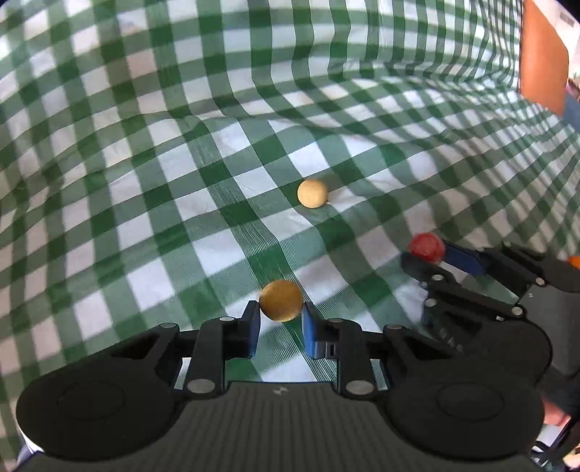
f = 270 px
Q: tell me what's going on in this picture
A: a black gripper is over a green and white checked cloth with a few small round yellow and red things that look like fruit.
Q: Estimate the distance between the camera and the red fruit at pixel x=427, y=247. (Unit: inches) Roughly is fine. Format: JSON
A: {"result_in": 7}
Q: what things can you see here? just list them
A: checked cloth, small round fruit-like things, black gripper
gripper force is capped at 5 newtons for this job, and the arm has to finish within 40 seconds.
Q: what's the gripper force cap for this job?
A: the gripper force is capped at 5 newtons.
